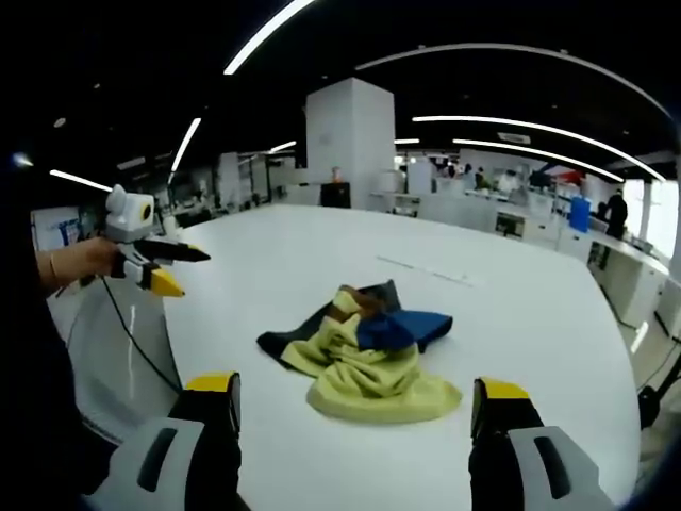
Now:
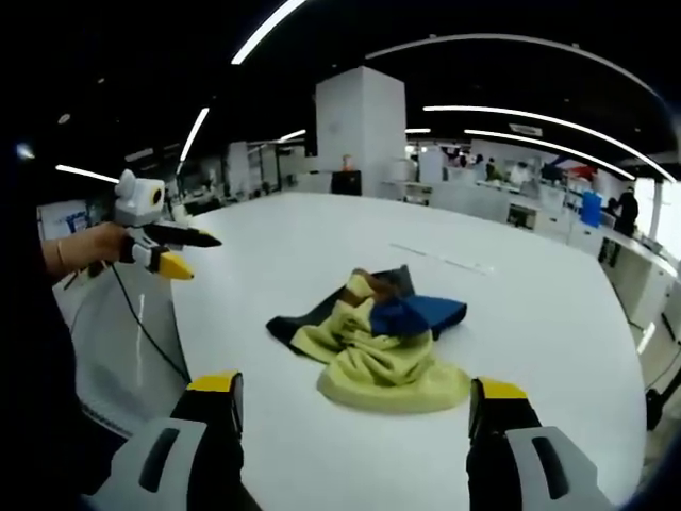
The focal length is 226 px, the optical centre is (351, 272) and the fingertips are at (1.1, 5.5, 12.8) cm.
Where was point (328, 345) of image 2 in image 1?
[316, 360]
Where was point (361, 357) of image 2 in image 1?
[348, 371]
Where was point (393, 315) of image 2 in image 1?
[379, 330]
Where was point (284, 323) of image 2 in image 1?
[274, 338]
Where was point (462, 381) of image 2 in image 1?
[449, 393]
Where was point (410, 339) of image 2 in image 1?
[396, 352]
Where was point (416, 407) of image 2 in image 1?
[402, 418]
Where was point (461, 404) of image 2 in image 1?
[448, 413]
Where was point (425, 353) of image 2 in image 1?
[411, 366]
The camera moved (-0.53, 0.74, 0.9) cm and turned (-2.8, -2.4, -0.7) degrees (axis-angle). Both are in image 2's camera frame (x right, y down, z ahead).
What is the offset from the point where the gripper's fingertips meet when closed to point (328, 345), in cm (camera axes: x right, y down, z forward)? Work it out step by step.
In image 1: (316, 360)
Lens distortion: small
Corrected for the turn = (316, 360) rotated by (2.8, 2.4, 0.7) degrees = (325, 347)
Disparity in x = 325 − 328 = -3 px, too small to triangulate
Depth by eye ≈ 29.5 cm
Right of the camera ≈ -3.1 cm
Down from the camera ≈ 9.9 cm
Offset = (right, down, depth) − fingertips = (-3.1, 9.9, 29.5) − (1.1, 5.5, 12.8) = (-4.2, 4.4, 16.7) cm
If I closed now, would that point be between the fingertips? no
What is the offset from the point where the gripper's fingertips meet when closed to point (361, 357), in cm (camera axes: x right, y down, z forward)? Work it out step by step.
In image 1: (348, 371)
Lens distortion: small
Corrected for the turn = (348, 371) rotated by (2.8, 2.4, 0.7) degrees = (356, 358)
Disparity in x = 356 − 361 = -5 px, too small to triangulate
Depth by eye ≈ 25.4 cm
Right of the camera ≈ 1.2 cm
Down from the camera ≈ 10.0 cm
Offset = (right, down, depth) − fingertips = (1.2, 10.0, 25.4) − (1.1, 5.5, 12.8) = (0.1, 4.5, 12.6) cm
If I closed now, would that point be between the fingertips? no
